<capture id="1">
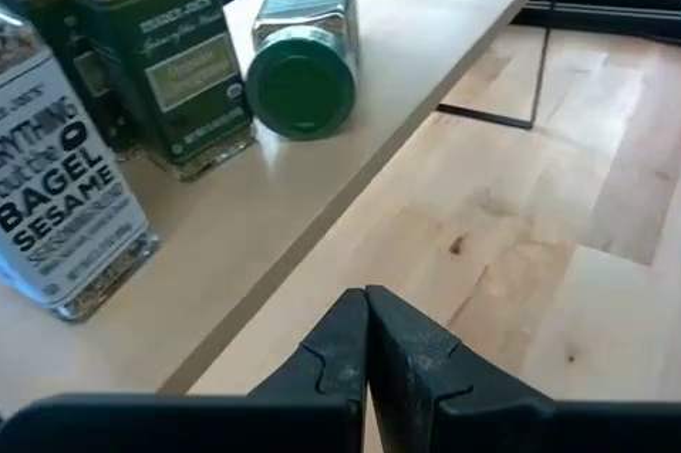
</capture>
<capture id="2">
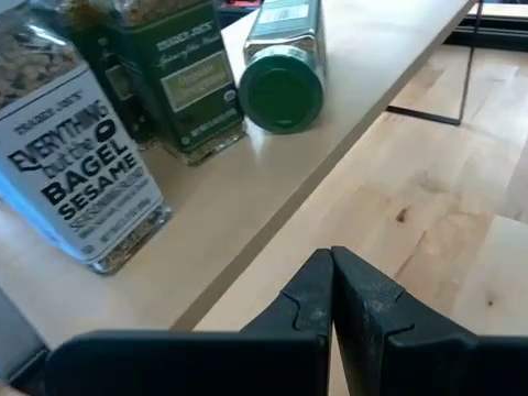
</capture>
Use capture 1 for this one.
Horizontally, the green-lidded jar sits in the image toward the left.
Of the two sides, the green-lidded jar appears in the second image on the left.
